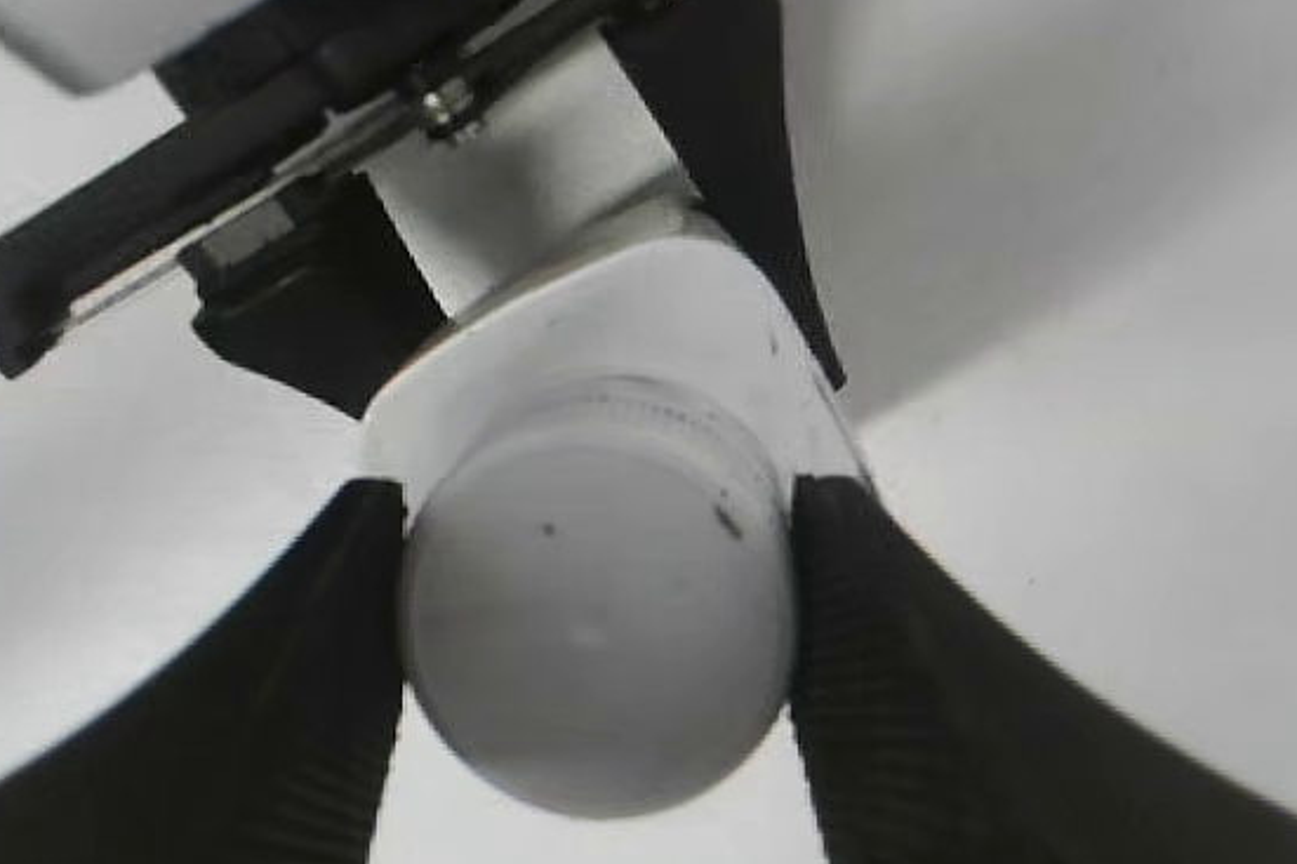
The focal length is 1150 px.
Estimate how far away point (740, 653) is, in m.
0.102
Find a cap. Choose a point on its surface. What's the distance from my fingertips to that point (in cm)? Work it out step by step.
Where the fingertips would meet: pixel (601, 564), depth ≈ 12.1 cm
Cap: pixel (596, 613), depth ≈ 10.3 cm
Ahead = object depth - fingertip depth = 10.3 - 12.1 = -1.8 cm
Right of the fingertips ≈ 0.0 cm
Down from the fingertips ≈ 0.1 cm
Straight-line distance = √(ahead² + right² + down²) = √((-1.8)² + 0.0² + 0.1²) = 1.8 cm
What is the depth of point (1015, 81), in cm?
20.6
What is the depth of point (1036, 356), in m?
0.215
